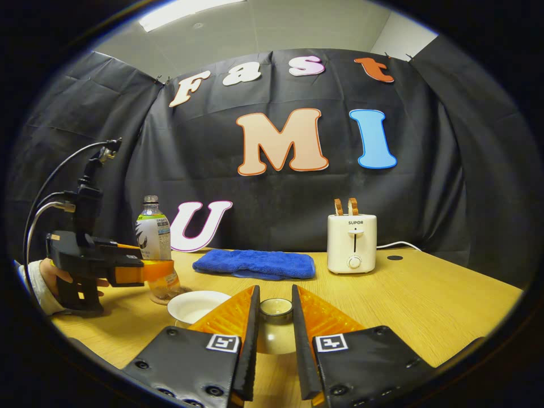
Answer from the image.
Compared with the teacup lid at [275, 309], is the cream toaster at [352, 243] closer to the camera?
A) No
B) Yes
A
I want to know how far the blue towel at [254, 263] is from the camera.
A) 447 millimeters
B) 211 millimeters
A
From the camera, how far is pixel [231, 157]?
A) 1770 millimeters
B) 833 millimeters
B
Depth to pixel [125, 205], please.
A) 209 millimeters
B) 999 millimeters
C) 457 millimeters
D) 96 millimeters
B
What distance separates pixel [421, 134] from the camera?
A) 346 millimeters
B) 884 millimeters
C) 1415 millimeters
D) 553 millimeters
D
